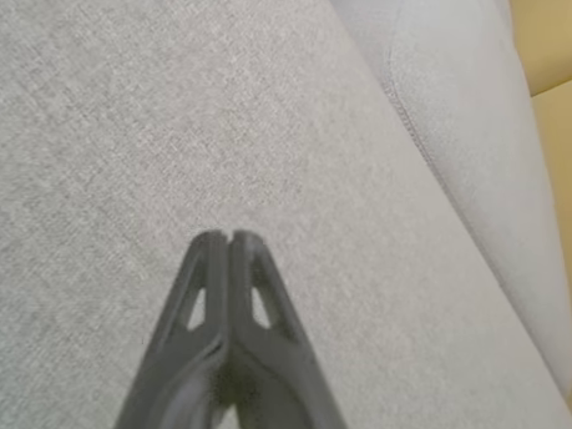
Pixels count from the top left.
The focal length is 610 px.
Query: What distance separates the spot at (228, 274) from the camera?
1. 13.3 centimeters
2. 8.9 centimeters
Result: 2
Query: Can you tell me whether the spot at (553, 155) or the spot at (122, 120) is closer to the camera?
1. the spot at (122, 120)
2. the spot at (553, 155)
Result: 1
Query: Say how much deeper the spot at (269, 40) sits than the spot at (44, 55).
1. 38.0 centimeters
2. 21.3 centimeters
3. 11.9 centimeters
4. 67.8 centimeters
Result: 3
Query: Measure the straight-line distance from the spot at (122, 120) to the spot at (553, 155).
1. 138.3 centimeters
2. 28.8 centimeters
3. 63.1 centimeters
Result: 1
